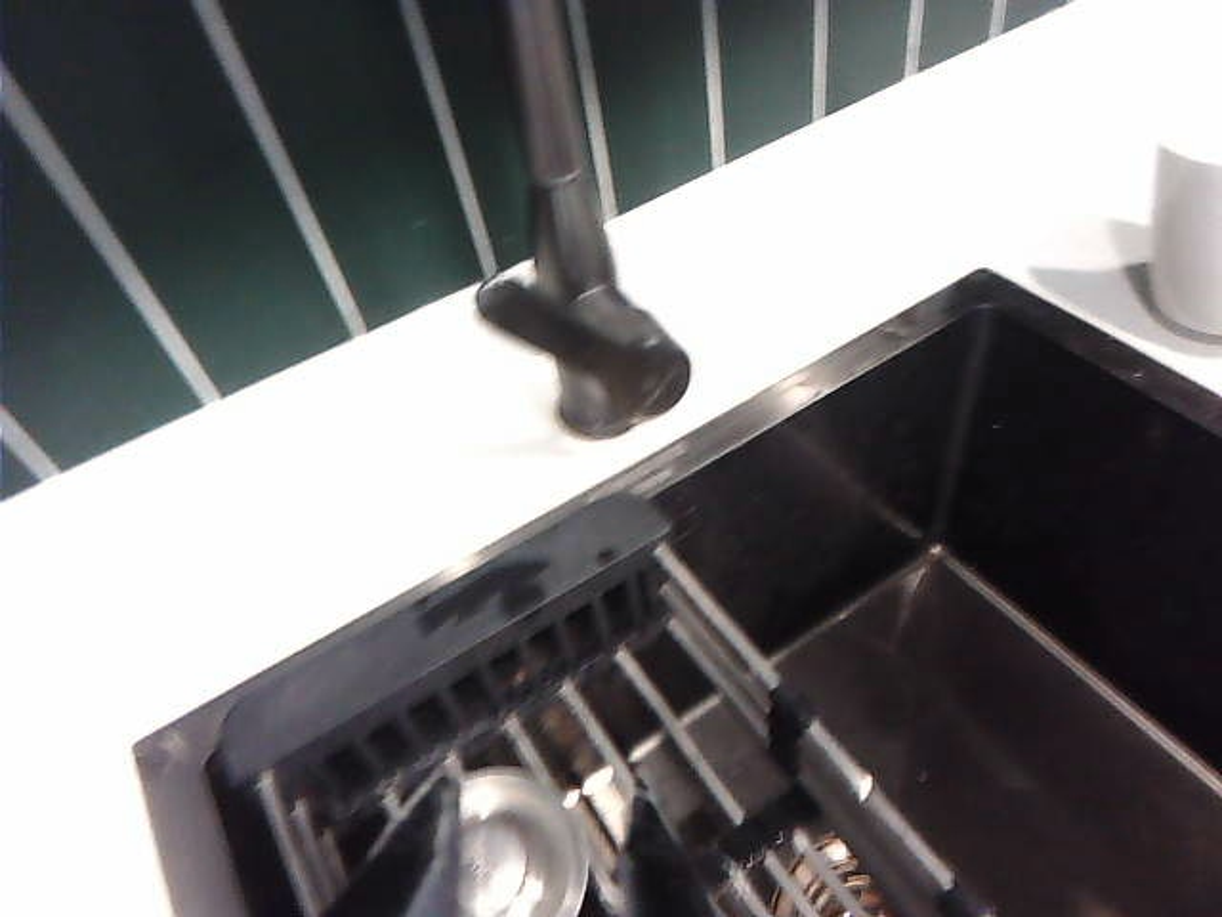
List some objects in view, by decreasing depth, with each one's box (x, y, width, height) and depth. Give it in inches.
black sink: [657, 275, 565, 642]; 22.6 in
black dish rack: [208, 495, 783, 422]; 16.9 in
round metal lid: [458, 768, 130, 149]; 14.4 in
black faucet: [477, 0, 212, 437]; 14.0 in

